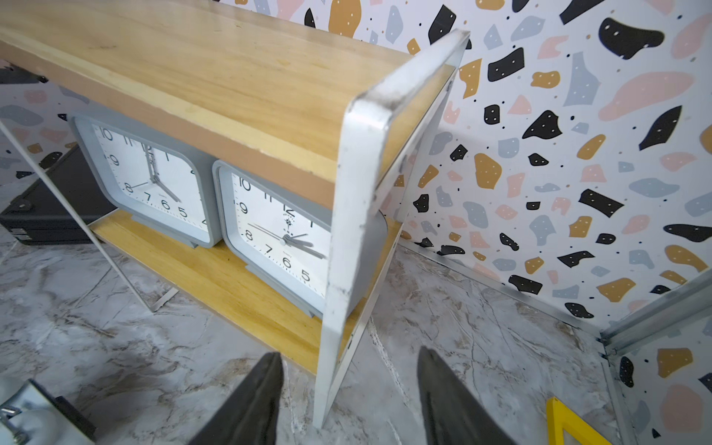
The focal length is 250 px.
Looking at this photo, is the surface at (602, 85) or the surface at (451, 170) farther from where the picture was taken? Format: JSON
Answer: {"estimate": "surface at (451, 170)"}
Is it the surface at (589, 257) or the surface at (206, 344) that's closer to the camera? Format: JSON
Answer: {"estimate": "surface at (206, 344)"}
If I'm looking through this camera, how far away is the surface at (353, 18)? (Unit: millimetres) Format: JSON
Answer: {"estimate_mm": 384}
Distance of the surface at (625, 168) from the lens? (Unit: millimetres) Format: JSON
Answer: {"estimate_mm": 338}
